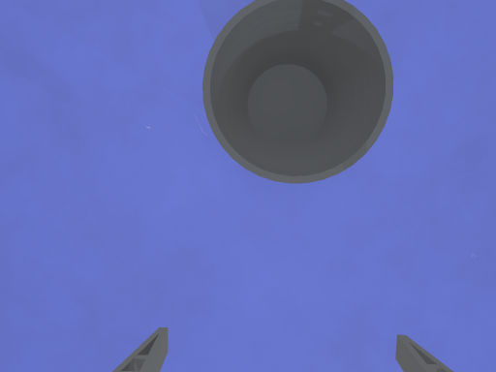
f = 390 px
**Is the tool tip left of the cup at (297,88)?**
Yes.

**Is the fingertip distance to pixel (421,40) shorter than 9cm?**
No.

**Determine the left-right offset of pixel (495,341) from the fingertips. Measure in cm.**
13.9cm to the right.

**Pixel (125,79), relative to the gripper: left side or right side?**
Left.

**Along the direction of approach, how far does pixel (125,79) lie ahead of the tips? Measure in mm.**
98mm.

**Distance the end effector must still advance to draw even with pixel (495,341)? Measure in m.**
0.092m.

